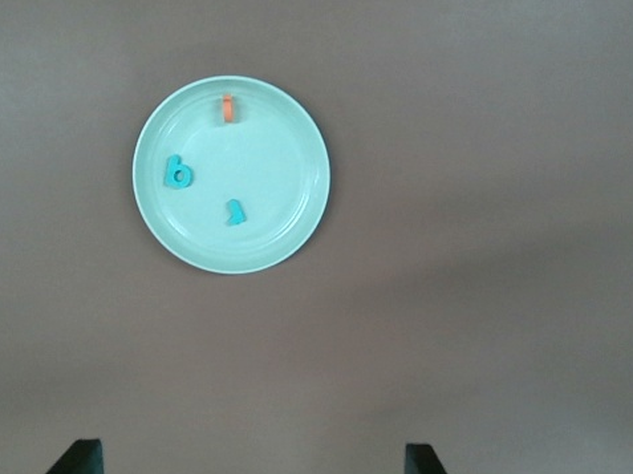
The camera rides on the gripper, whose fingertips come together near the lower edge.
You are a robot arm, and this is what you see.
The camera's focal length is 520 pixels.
> Distance from the end of the fingers to the blue plate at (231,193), please. Reply in plain English.
The blue plate is 0.408 metres away.
